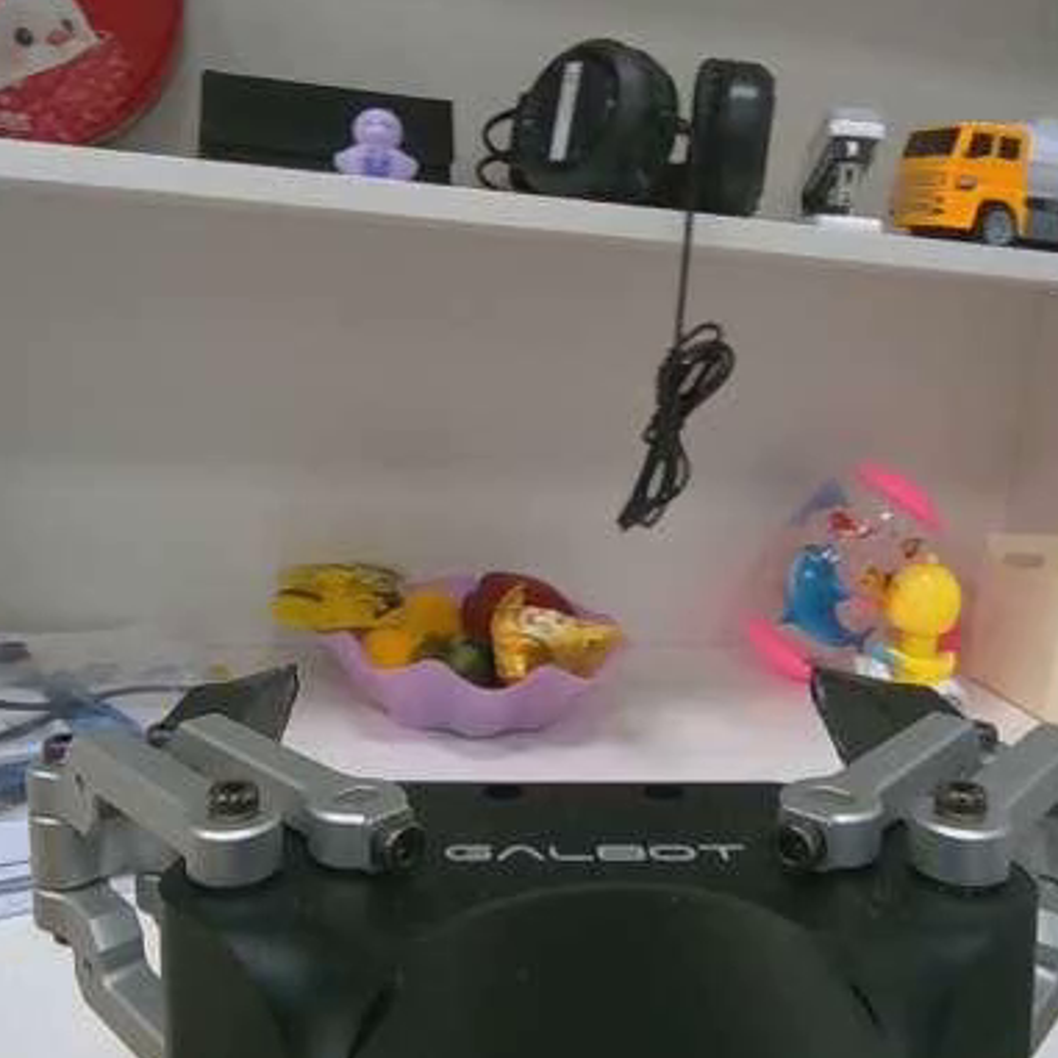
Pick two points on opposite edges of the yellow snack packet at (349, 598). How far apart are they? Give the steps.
Real span ≈ 8.8 cm
Edges: (273, 598), (404, 598)
Span in pixels = 404 − 273 = 131 px
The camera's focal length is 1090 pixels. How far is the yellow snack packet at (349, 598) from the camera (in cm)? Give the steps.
Depth = focal length × real span ÷ span in pixels = 1090 × 8.8 ÷ 131 = 73.2 cm
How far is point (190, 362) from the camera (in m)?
0.792
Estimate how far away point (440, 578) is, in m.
0.867
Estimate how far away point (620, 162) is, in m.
0.622
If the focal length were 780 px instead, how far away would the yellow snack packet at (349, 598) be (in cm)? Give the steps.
Depth = focal length × real span ÷ span in pixels = 780 × 8.8 ÷ 131 = 52.4 cm
